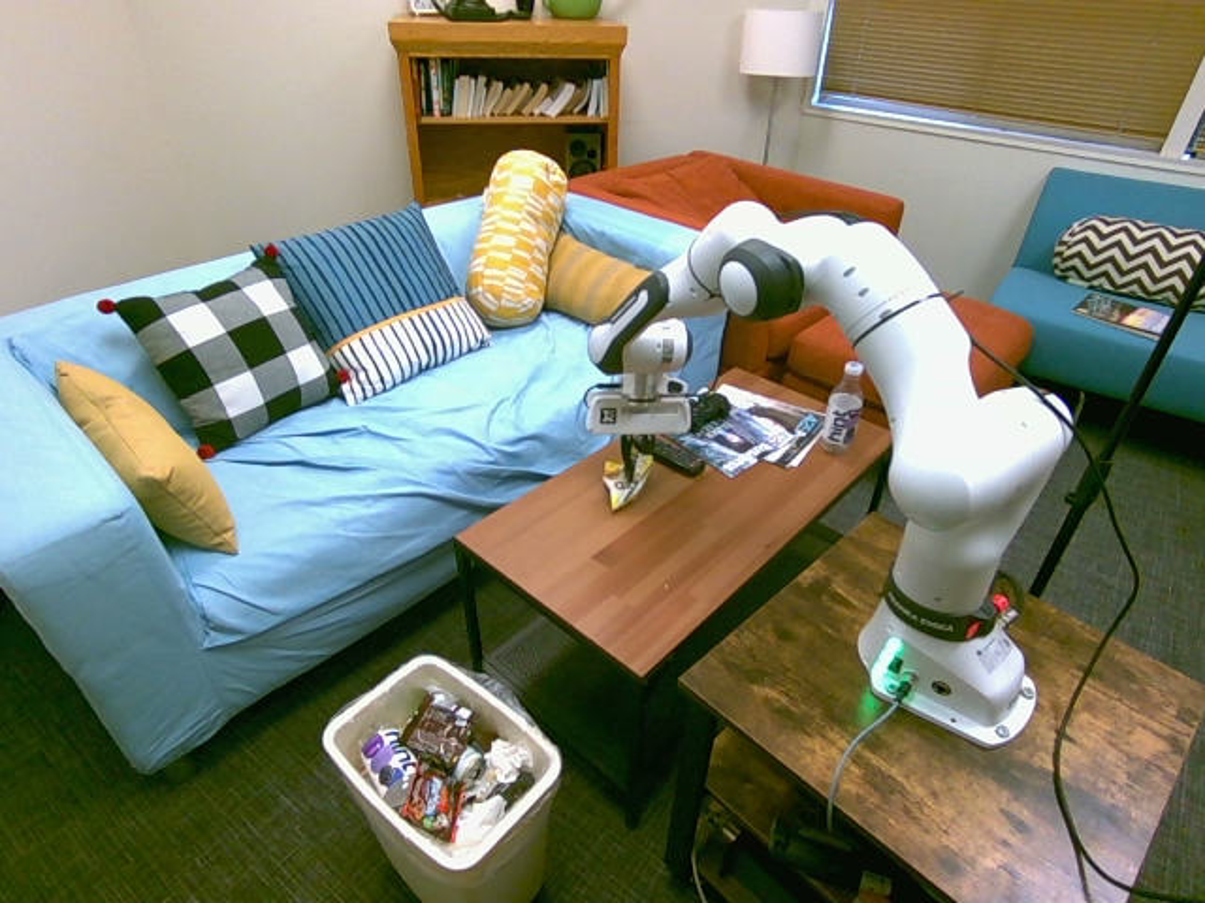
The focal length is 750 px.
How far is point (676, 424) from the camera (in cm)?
143.2
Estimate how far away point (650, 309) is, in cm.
113.5
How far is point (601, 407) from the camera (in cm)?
139.6
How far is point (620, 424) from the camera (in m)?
1.411
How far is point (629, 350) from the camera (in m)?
1.234
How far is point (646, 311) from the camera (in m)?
1.142
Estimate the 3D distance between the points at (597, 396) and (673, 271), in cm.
35.0
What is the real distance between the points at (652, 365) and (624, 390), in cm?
12.2
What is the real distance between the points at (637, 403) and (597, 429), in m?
0.089
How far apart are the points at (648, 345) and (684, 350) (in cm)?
6.9
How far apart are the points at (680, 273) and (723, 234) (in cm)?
10.4
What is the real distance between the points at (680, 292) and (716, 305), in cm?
5.6
